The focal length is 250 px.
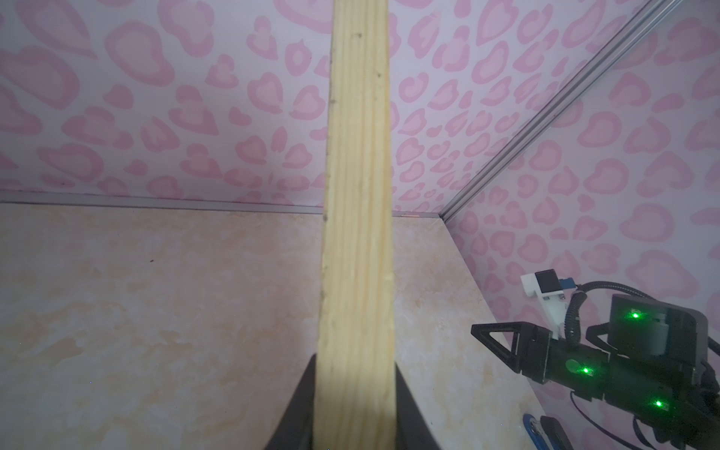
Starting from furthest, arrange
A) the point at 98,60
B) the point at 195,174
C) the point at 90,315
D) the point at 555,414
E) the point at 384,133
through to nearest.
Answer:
the point at 555,414 > the point at 195,174 > the point at 90,315 > the point at 98,60 > the point at 384,133

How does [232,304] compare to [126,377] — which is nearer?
[126,377]

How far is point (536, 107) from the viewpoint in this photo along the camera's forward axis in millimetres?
609

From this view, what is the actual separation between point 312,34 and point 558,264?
711 mm

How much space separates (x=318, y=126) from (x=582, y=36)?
0.55 metres

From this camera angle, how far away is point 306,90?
42.5 centimetres

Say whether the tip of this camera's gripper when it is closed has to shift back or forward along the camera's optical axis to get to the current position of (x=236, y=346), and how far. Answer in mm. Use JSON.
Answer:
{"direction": "forward", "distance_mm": 304}

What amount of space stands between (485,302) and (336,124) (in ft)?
2.50

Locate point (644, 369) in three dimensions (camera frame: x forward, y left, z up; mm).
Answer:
(288, -337, -156)

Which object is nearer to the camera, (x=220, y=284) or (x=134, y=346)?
(x=134, y=346)

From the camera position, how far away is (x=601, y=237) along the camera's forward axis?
549 millimetres

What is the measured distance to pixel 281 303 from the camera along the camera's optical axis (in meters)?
0.47

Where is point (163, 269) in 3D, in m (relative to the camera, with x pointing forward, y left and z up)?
(0.418, 0.312, -0.070)

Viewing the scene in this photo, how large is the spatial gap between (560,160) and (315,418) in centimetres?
77.6

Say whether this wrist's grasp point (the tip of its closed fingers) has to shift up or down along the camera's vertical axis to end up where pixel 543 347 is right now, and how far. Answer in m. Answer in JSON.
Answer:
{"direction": "down", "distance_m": 0.101}

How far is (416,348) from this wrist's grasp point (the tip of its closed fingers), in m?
0.50

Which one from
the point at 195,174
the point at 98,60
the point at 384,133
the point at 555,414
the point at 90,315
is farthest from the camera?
the point at 555,414

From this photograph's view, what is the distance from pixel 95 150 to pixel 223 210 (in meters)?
0.21

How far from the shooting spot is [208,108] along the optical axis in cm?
40.2

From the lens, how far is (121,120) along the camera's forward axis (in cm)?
37.9

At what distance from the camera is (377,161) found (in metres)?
0.08

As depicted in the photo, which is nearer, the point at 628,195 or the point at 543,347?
the point at 543,347

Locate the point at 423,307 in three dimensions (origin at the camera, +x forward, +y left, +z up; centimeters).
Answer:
(60.0, -17.3, -18.6)

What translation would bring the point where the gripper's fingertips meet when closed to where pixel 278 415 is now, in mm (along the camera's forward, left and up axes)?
(277, 107, -213)

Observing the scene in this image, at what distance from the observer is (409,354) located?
516 mm

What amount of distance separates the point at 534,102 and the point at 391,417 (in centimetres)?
75.0

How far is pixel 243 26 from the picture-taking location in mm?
337
